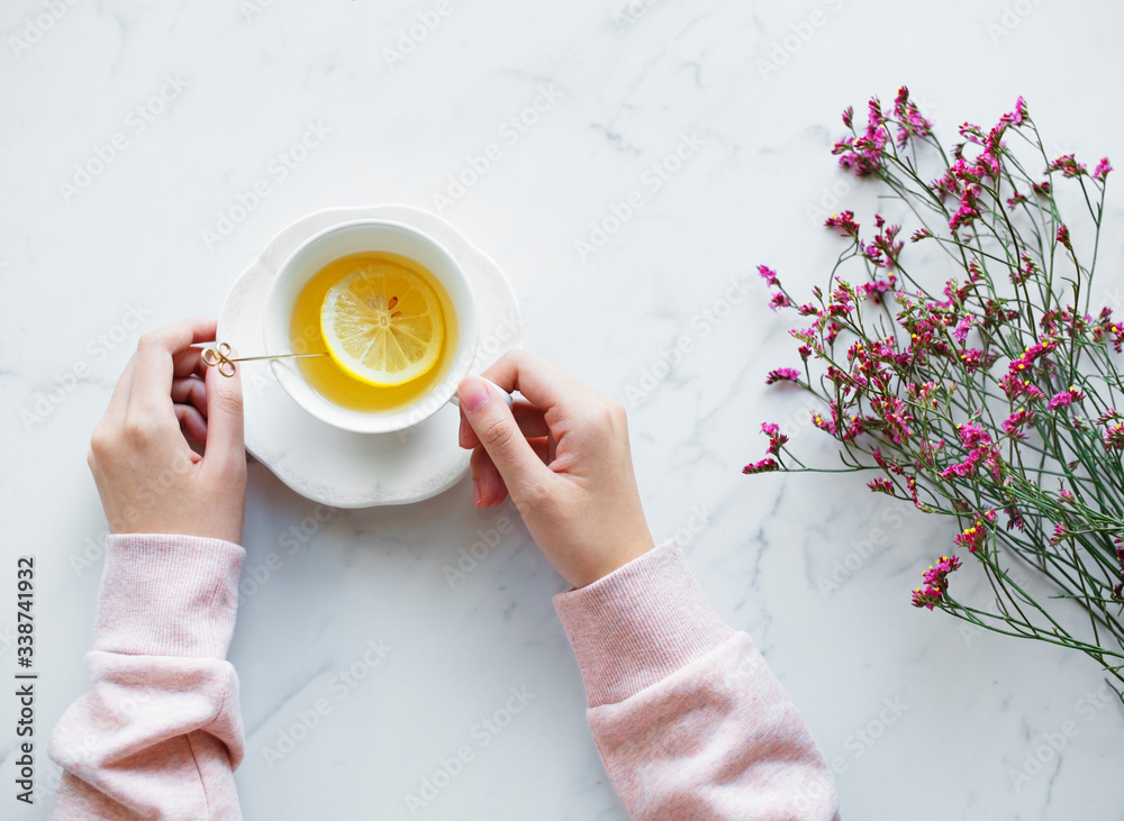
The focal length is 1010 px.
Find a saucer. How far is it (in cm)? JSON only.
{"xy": [337, 448], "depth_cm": 49.0}
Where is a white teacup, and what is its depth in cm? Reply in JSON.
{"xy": [361, 244], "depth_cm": 48.0}
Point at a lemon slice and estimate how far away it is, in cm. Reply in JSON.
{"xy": [382, 325], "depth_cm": 48.8}
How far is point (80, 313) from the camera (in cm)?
52.7
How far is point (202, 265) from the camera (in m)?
0.53
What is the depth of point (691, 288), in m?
0.54
